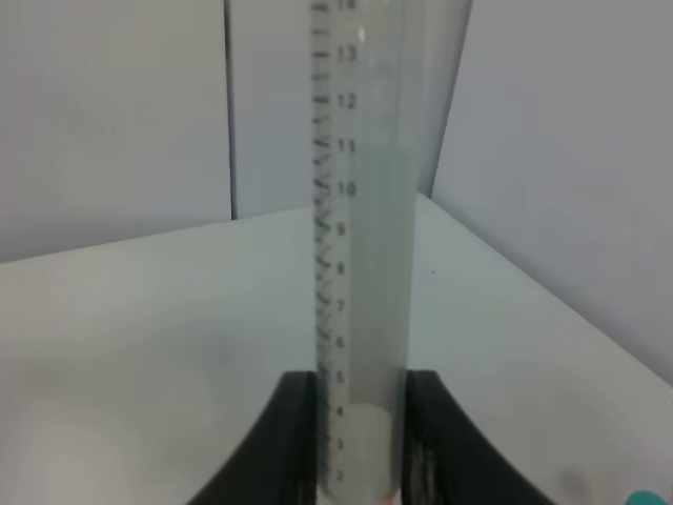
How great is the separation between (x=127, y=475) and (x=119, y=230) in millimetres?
609

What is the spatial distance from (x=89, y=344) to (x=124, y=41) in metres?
0.269

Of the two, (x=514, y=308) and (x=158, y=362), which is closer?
(x=158, y=362)

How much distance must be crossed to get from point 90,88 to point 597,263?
506mm

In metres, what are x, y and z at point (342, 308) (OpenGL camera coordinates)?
(0.001, -0.008, -0.100)

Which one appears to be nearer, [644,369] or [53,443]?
[53,443]

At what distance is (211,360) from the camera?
1.765 feet

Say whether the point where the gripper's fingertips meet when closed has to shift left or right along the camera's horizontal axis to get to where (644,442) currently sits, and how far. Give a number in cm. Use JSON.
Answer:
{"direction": "right", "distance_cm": 4.2}

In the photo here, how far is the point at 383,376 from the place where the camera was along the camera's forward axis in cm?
10.3

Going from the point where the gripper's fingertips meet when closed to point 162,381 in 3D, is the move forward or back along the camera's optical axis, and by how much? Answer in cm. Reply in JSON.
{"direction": "forward", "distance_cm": 39.3}

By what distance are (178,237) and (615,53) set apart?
462mm

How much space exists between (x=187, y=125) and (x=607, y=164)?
40.7 centimetres

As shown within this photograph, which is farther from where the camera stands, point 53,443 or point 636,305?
point 636,305

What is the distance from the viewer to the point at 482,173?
0.739 metres

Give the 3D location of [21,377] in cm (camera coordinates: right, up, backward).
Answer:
(-24.5, -9.4, -50.1)

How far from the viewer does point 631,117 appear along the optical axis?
55.4 cm

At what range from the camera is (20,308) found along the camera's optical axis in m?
0.567

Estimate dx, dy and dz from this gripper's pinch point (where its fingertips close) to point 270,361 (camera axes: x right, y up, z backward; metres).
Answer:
(-0.059, -0.059, -0.424)

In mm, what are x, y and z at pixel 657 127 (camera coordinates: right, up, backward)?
(270, 107, -535)

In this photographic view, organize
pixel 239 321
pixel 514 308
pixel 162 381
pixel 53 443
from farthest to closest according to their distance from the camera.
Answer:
1. pixel 514 308
2. pixel 239 321
3. pixel 162 381
4. pixel 53 443

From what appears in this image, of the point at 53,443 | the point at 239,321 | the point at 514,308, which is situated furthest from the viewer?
the point at 514,308

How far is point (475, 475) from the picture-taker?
8.1 centimetres

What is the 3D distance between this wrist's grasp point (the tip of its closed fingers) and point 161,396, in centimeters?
41.2

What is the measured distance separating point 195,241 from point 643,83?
0.454 meters

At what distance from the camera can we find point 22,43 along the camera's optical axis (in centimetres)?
53.7

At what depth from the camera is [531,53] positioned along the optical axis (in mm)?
638

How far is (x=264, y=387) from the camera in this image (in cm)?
51.7
